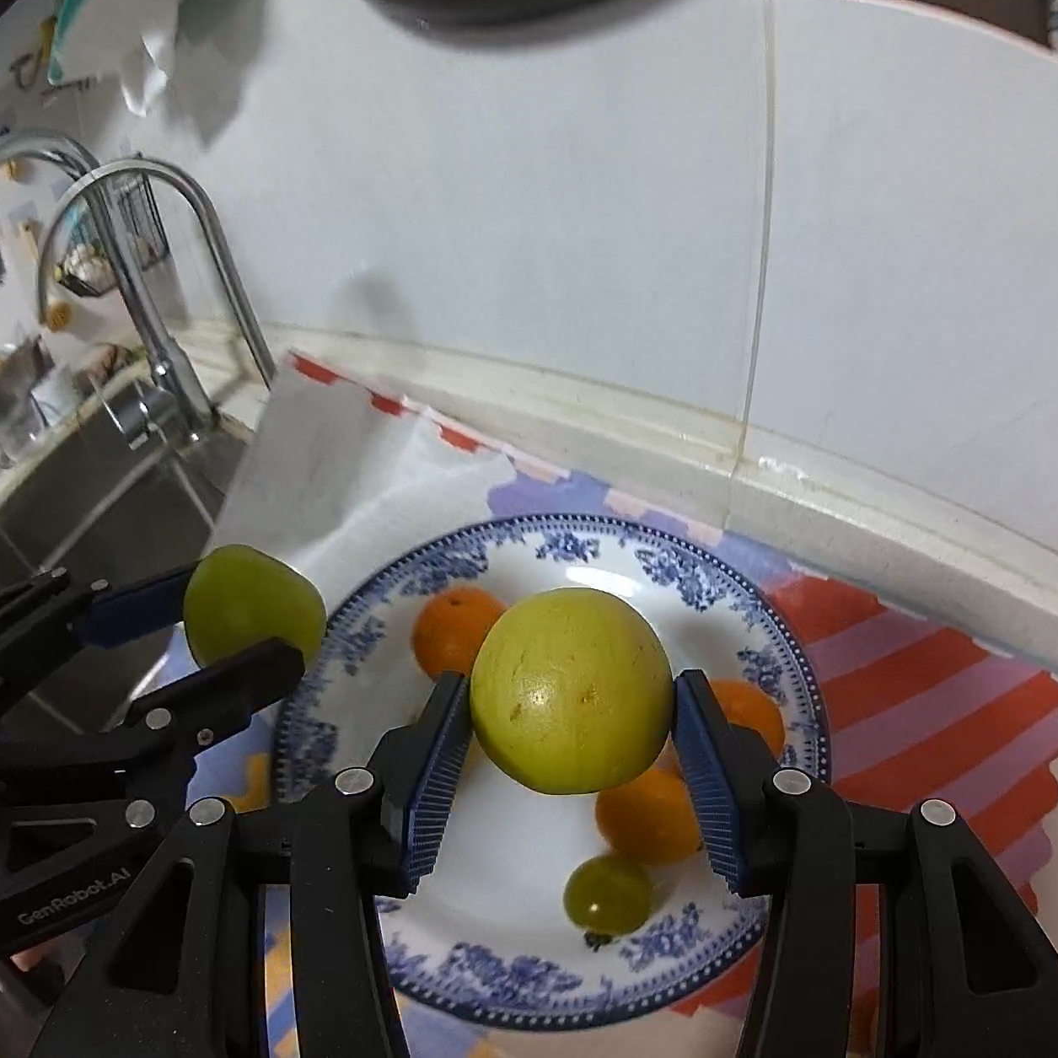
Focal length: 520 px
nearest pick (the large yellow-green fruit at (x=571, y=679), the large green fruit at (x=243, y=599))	The large yellow-green fruit.
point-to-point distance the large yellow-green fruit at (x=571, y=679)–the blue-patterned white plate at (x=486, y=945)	4.6 in.
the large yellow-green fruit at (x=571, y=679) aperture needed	1.7 in.
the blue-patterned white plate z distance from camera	5.2 in.
